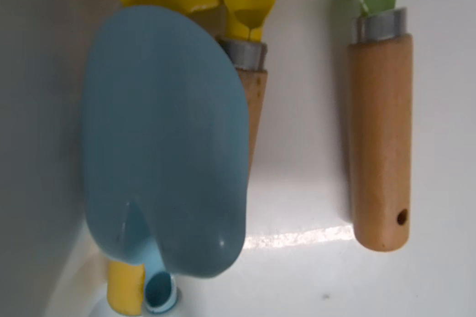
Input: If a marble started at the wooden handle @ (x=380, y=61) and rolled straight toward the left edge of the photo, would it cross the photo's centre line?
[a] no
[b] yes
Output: [b] yes
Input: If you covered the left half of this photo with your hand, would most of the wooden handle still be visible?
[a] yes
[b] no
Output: [a] yes
